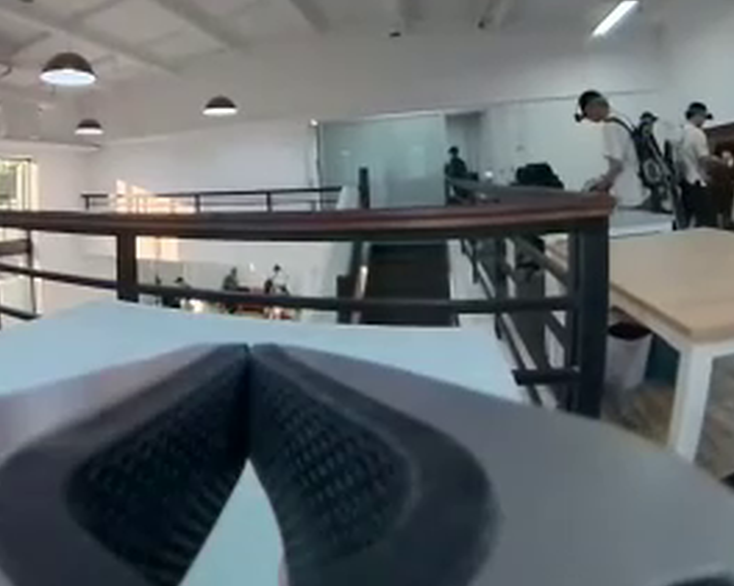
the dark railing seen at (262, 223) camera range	1.044 m.
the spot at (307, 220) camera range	1.031 m.
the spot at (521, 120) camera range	5.500 m.
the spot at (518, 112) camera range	5.473 m.
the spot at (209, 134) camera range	5.764 m.
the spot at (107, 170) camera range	5.880 m.
